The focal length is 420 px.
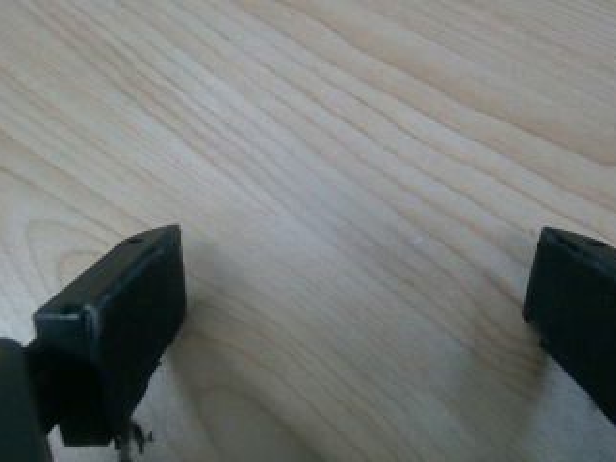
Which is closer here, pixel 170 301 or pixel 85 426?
pixel 85 426

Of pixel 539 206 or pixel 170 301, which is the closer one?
pixel 170 301

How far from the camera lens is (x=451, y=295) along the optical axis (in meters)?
0.10

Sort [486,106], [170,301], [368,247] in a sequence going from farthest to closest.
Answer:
[486,106]
[368,247]
[170,301]

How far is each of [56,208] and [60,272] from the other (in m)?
0.02

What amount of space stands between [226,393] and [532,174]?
10.1cm

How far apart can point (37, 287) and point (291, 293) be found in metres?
0.07

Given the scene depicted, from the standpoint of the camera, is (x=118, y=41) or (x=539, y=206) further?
(x=118, y=41)

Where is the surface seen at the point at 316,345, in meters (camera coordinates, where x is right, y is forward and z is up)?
(0.002, 0.100, -0.027)

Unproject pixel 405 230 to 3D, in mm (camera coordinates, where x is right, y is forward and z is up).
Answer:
(26, 112, 0)

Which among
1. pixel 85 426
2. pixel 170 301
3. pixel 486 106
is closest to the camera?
pixel 85 426

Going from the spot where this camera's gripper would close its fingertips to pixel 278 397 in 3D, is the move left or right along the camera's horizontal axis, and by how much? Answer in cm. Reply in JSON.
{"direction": "left", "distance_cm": 1.7}

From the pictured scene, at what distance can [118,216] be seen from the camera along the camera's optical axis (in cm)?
11.6

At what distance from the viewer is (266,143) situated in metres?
0.13

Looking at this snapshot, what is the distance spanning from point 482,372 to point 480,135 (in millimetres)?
69

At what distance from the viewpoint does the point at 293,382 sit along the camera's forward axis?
0.316ft

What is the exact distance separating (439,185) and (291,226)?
4.3 cm

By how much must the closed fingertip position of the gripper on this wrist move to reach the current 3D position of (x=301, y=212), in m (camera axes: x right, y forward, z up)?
(-0.012, 0.003, 0.011)

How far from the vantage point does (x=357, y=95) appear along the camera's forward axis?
0.13 metres

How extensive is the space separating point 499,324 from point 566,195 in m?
0.04

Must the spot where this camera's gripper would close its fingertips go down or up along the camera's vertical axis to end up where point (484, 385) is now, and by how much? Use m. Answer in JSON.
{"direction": "down", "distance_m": 0.029}

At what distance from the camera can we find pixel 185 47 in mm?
145

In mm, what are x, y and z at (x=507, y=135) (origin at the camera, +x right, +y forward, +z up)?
(60, 125, 29)

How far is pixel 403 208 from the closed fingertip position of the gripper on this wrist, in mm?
20

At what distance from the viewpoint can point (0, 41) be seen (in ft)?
0.49

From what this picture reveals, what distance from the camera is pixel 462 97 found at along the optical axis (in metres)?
0.13

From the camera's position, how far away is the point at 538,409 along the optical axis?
0.09m
